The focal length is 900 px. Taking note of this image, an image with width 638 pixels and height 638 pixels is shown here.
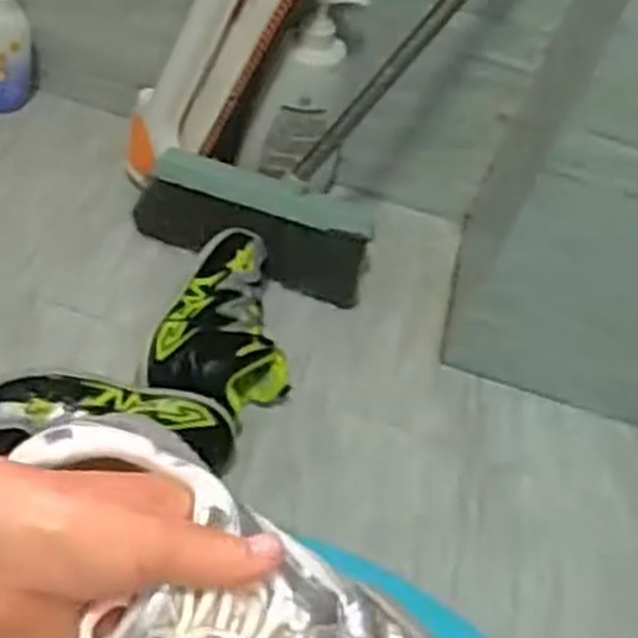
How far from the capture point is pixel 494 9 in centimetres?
89.1

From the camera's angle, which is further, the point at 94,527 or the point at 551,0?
the point at 551,0

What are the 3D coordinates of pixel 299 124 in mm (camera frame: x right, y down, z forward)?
(-20, -205, 937)

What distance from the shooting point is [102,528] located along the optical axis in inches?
13.26

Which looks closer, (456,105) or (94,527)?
(94,527)

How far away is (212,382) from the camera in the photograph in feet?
2.632

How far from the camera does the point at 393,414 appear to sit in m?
0.892

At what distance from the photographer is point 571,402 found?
94.0 centimetres

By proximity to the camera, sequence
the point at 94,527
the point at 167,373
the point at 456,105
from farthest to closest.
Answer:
the point at 456,105
the point at 167,373
the point at 94,527

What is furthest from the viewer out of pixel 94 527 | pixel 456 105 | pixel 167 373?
pixel 456 105

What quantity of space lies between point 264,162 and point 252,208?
8.9 cm

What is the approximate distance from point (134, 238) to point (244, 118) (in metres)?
0.176

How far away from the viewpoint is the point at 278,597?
386 mm

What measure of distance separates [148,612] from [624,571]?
566 mm

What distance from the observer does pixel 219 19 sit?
0.892 meters

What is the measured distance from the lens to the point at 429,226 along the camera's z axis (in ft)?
3.495

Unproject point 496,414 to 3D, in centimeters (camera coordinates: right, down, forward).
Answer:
(16.2, 8.4, 90.8)

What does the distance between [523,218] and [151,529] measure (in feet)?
1.733

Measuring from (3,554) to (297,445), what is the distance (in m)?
0.557

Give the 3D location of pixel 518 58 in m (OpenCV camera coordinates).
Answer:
(0.197, -0.260, 0.903)

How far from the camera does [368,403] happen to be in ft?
2.956

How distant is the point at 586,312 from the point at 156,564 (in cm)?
58.9
